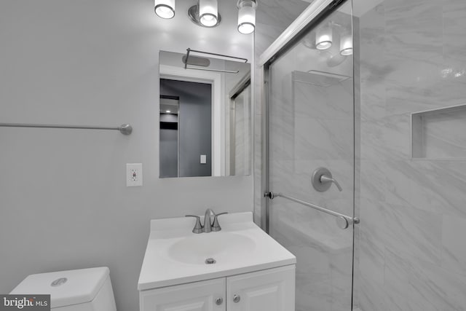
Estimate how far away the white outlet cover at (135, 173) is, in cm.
114.0
